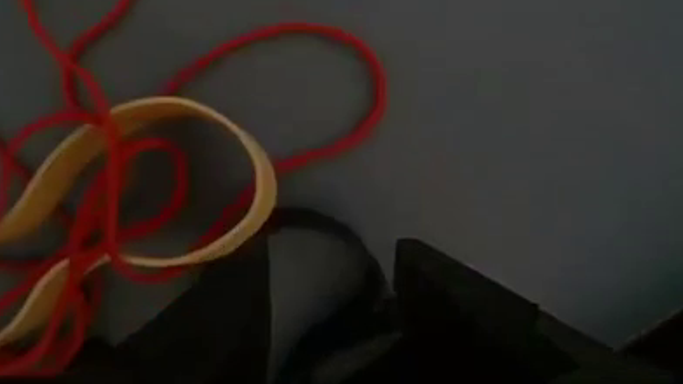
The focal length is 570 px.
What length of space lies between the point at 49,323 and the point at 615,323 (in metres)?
0.16

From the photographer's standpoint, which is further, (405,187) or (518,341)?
(405,187)

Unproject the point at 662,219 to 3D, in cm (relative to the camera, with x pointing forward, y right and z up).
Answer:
(17.5, 9.3, -0.8)

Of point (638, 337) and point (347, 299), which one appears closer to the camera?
point (347, 299)

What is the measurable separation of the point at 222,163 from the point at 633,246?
123mm

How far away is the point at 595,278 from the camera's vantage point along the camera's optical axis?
0.18 meters

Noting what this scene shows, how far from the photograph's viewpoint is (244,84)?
0.472ft

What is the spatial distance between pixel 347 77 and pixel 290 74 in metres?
0.01

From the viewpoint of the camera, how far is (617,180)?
0.17 meters

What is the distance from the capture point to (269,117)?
14.7cm

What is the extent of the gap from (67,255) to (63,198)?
15 mm

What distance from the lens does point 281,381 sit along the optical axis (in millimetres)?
156

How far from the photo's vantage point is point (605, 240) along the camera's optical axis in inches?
6.84

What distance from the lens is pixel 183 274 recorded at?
0.15 metres

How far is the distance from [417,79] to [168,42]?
0.07m

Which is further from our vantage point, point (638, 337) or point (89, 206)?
point (638, 337)

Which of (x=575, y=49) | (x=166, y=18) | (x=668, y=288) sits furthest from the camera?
(x=668, y=288)

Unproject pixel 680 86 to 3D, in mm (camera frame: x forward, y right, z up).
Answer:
(165, 94, 30)

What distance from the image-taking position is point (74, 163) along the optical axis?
0.441 feet

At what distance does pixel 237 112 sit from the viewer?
0.14m

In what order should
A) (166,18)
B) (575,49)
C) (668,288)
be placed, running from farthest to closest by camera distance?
(668,288) > (575,49) > (166,18)

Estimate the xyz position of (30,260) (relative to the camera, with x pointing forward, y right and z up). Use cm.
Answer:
(14.4, -8.3, -1.8)

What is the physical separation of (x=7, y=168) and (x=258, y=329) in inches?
3.62
